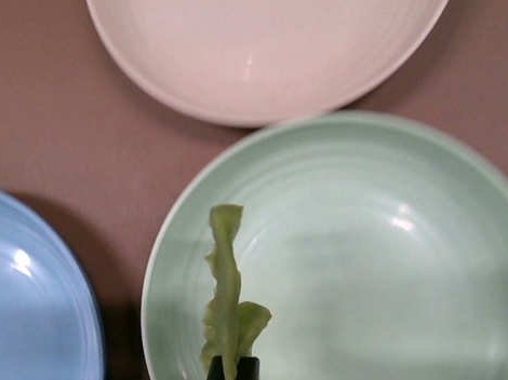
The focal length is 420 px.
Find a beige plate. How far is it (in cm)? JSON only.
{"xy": [271, 29], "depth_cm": 23.8}
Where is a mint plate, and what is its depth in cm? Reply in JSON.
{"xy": [422, 288], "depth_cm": 21.7}
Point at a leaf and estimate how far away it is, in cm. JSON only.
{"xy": [226, 300], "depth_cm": 15.9}
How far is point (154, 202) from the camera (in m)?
0.254
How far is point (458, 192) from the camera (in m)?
0.214
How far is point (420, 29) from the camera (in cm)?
20.7
